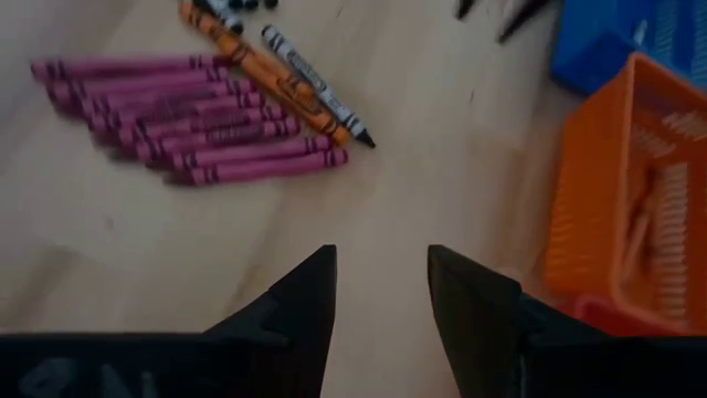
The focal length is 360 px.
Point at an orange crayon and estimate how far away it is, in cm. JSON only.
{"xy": [283, 83], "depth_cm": 19.3}
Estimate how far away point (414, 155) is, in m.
0.219
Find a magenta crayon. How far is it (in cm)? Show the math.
Location: (222, 173)
Edges: (166, 181), (347, 157)
Apparent span = √((347 − 166)² + (181 − 157)²) = 183 px
Actual span ≈ 9.2 cm
Depth = focal length × actual span / apparent span = 360 × 9.2 / 183 = 18.1 cm
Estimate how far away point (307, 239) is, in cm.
18.9
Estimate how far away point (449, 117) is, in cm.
23.2
